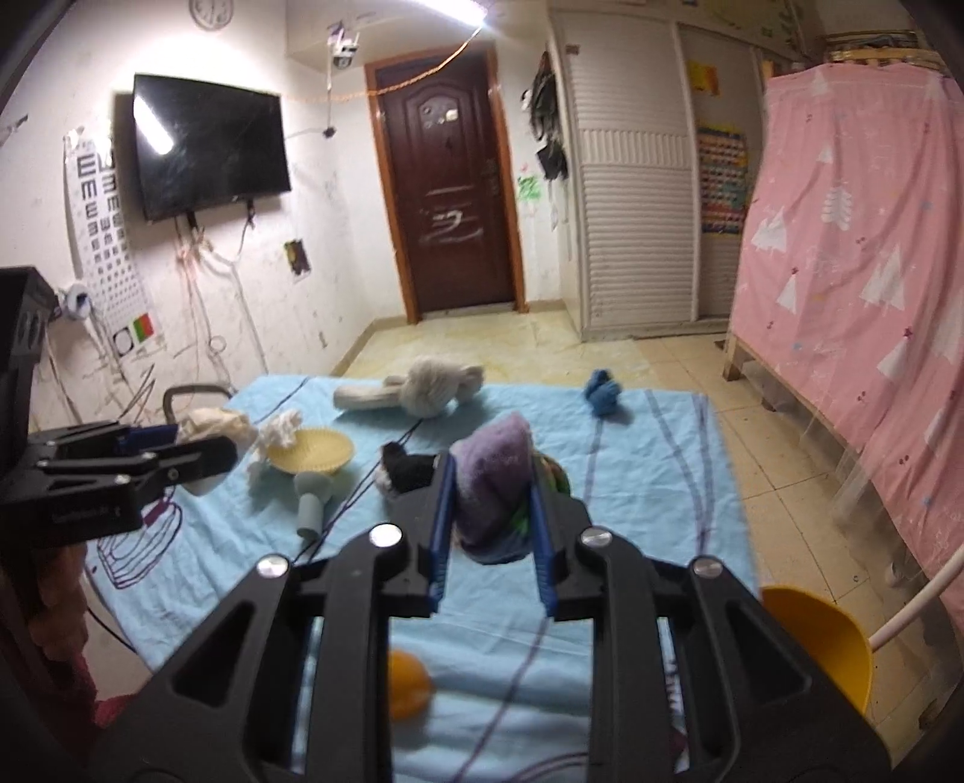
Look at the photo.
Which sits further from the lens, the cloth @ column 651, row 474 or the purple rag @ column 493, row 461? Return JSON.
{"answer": "cloth"}

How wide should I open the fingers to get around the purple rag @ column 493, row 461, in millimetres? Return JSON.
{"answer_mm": 22}

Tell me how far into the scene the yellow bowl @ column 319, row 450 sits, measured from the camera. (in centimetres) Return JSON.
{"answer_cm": 28.6}

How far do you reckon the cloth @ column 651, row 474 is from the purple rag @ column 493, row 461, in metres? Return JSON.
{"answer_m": 0.189}

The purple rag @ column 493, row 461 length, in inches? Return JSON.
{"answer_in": 1.4}

